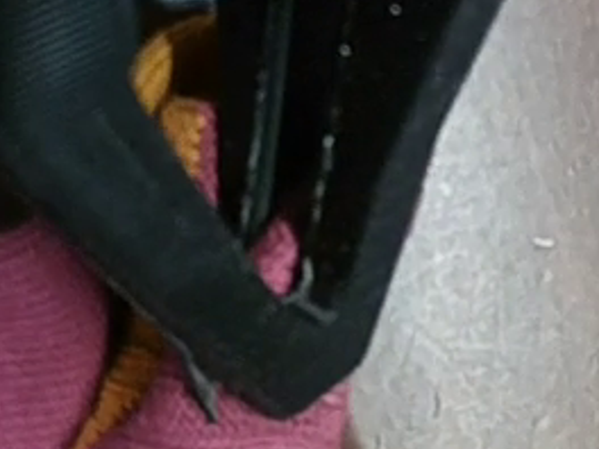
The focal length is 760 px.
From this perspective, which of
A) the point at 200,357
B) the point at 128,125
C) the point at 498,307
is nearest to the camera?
the point at 128,125

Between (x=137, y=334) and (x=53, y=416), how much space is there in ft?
0.056

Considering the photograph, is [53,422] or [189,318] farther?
[53,422]

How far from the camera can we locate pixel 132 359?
106 millimetres

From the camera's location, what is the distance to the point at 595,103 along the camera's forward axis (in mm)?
130

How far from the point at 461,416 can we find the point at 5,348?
7.3 cm

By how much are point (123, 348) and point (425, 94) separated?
5.9 centimetres

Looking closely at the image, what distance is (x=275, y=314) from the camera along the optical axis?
7.7 cm

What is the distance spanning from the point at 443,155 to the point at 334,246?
46mm

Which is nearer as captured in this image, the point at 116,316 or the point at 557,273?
the point at 116,316

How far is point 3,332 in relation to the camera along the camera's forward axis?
10.2 centimetres

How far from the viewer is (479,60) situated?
125 millimetres

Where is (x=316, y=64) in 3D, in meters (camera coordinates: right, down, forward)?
(0.002, -0.017, 0.080)

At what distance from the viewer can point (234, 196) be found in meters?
0.091

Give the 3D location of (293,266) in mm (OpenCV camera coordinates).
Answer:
(-1, 5, 88)

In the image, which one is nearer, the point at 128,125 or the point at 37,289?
the point at 128,125

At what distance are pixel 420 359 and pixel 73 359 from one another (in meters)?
0.055

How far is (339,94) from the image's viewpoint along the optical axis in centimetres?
7.8

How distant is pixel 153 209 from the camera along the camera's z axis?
5.7 cm

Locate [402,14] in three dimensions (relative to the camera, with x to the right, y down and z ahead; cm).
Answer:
(1.0, -2.0, 7.0)

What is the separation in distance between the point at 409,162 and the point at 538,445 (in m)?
0.074

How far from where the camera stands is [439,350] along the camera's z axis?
123mm

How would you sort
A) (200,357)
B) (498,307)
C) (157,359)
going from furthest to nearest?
1. (498,307)
2. (157,359)
3. (200,357)
